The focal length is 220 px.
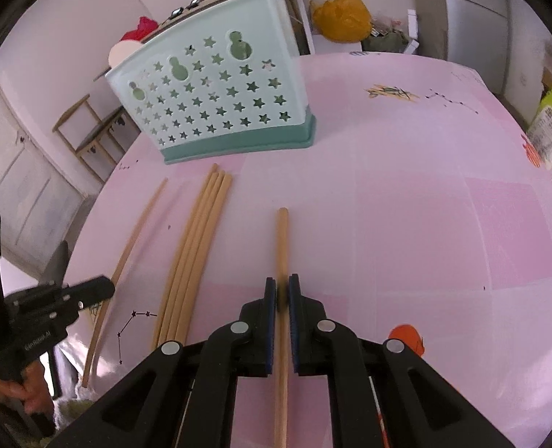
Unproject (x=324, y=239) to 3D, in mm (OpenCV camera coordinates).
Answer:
(30, 9, 135)

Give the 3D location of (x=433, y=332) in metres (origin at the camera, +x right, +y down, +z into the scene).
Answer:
(0.082, 0.056, 0.085)

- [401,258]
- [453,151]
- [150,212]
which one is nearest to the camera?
[401,258]

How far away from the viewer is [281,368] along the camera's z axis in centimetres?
9.8

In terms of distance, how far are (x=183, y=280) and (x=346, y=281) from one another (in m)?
0.107

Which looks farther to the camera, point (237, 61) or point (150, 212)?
point (150, 212)

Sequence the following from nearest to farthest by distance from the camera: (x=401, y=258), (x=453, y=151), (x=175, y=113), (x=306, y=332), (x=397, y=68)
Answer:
1. (x=306, y=332)
2. (x=401, y=258)
3. (x=453, y=151)
4. (x=175, y=113)
5. (x=397, y=68)

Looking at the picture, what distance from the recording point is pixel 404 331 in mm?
92

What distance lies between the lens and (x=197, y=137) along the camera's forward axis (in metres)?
0.199

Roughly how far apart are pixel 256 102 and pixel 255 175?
0.061 meters

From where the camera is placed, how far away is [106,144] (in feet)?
4.358

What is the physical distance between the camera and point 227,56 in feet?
0.404

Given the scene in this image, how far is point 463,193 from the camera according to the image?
0.120 meters

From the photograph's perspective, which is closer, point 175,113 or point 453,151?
point 453,151

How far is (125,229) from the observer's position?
202 mm

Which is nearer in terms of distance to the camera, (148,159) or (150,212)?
(150,212)

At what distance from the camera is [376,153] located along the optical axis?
0.162m

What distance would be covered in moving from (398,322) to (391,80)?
0.971ft

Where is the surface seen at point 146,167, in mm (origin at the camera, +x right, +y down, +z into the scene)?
(-176, -77, 261)

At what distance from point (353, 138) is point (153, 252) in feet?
0.654

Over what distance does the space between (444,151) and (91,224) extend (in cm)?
42.2

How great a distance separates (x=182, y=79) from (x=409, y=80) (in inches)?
11.12

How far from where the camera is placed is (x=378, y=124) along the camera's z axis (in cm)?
18.2
